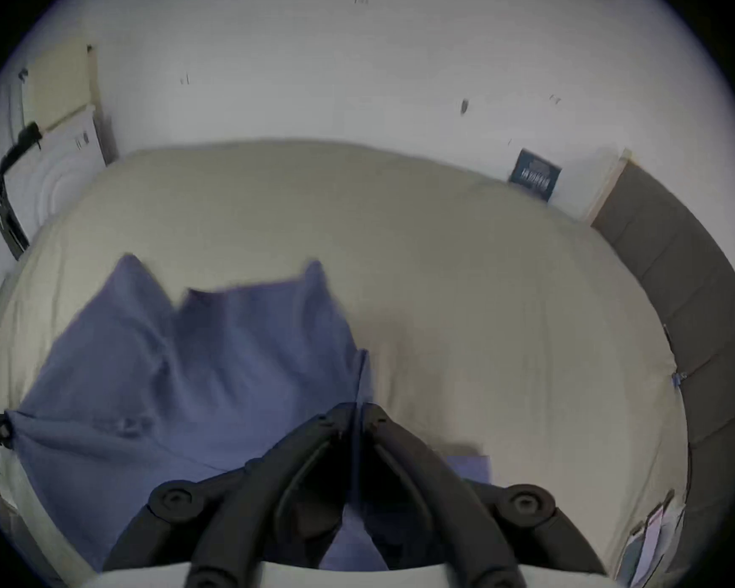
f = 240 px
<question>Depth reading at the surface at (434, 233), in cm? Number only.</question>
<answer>35</answer>
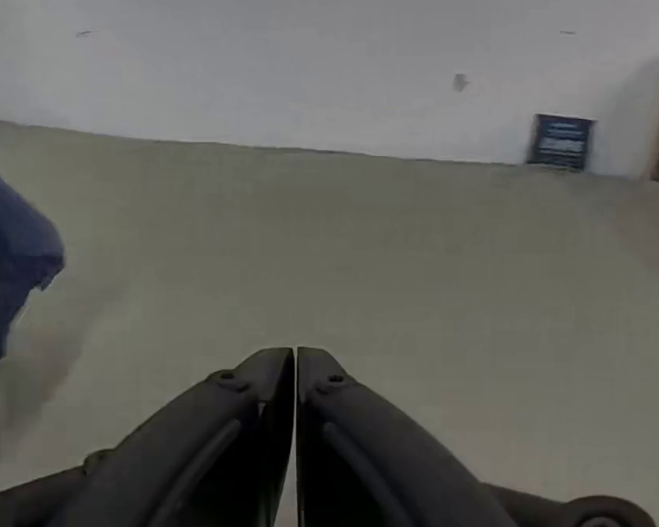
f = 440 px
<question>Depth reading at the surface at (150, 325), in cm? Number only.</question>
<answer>46</answer>
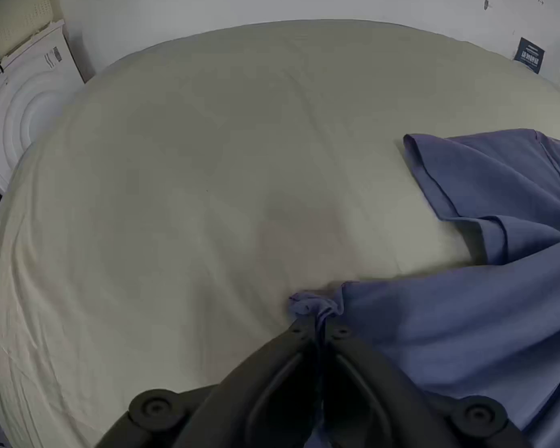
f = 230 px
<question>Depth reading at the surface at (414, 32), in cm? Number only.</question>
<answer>41</answer>
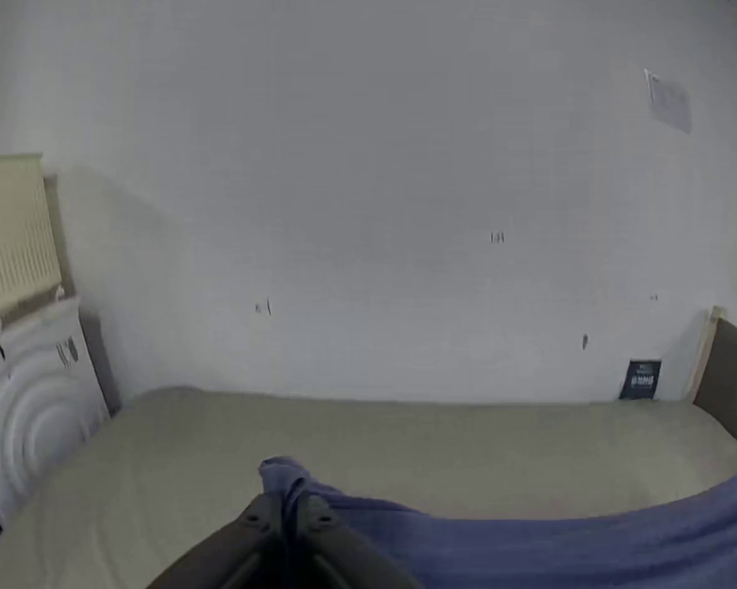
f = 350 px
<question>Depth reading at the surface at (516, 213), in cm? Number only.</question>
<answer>90</answer>
